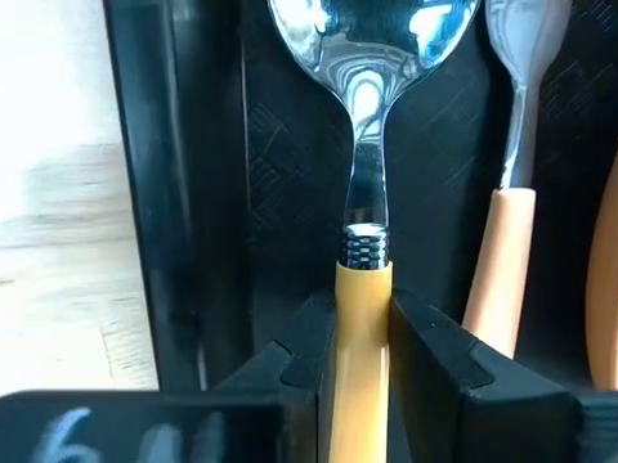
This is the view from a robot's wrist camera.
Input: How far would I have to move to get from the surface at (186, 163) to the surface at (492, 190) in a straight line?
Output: 8.2cm
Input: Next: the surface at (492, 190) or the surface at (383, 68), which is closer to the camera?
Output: The surface at (383, 68)
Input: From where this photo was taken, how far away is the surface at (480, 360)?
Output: 6.6cm
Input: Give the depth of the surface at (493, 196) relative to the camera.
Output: 10.8cm
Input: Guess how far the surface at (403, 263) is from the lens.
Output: 11.8cm
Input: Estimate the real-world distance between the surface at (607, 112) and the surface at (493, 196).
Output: 4.4cm
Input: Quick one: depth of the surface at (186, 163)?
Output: 8.4cm
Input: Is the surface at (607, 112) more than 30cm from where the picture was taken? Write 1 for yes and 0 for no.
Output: 0
